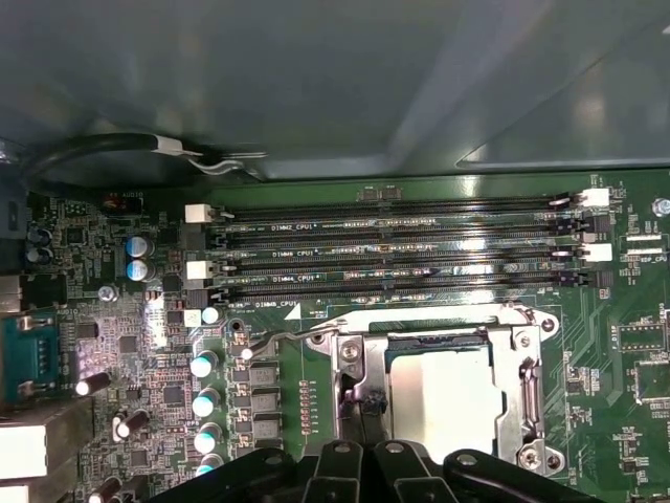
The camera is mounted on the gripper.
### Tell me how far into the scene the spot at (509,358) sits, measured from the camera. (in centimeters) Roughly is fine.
Roughly 16 cm

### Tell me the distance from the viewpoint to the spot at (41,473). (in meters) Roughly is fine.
Roughly 0.14 m

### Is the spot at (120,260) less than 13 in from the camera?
Yes

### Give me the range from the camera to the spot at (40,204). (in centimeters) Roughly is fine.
Roughly 17 cm

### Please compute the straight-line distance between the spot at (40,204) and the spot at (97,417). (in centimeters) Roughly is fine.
Roughly 9 cm

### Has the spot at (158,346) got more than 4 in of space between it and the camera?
Yes

